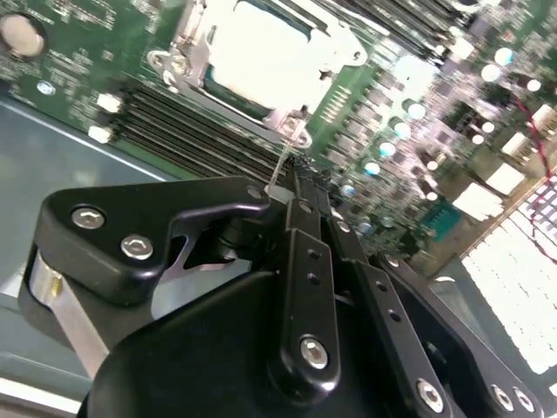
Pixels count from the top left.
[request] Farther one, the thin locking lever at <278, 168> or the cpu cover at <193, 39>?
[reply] The thin locking lever
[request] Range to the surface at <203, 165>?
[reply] 8.7 in
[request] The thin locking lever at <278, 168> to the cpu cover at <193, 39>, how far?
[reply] 3.4 in
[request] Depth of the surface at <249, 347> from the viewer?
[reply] 2.6 in
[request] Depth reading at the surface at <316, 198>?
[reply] 5.4 in
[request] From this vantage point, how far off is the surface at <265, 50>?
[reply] 7.0 in
